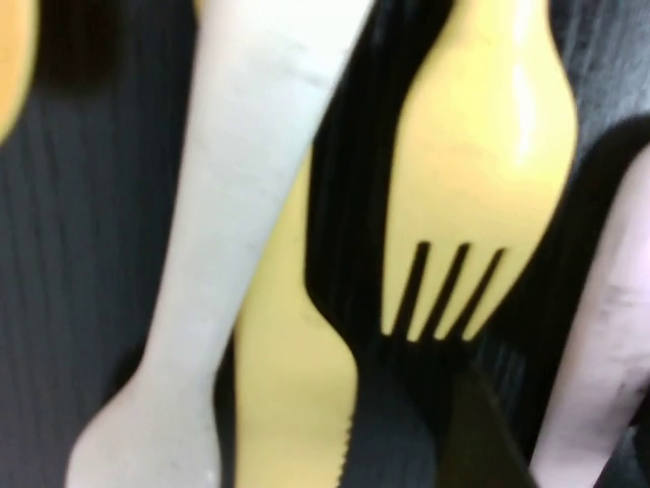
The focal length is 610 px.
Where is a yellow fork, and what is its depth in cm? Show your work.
Position in the image: (485, 142)
Edges: (394, 159), (563, 181)
Size in the image = sqrt((563 - 394)**2 + (181 - 159)**2) = 170 px
Real size ~ 2.4 cm
Distance = focal length * real size / size in the image = 610 * 2.4 / 170 = 8.6 cm
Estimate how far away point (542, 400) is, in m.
0.114
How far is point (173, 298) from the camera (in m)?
0.088
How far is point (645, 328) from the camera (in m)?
0.100
